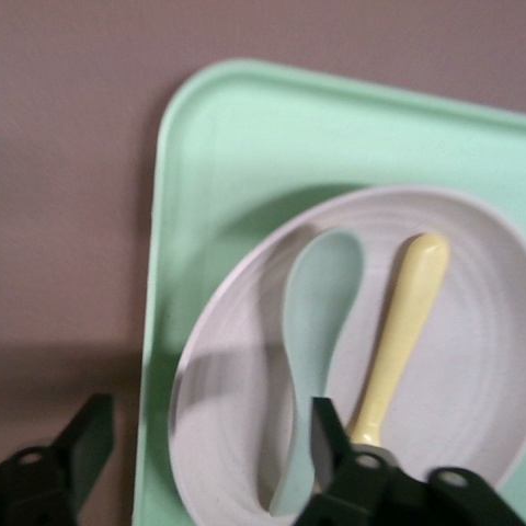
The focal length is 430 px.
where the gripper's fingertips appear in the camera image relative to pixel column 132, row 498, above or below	above
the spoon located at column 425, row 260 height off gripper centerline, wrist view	6.3 cm up
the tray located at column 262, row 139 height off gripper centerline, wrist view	11.4 cm up
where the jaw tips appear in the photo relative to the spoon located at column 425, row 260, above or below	below
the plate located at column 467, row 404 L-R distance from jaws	13.7 cm to the right
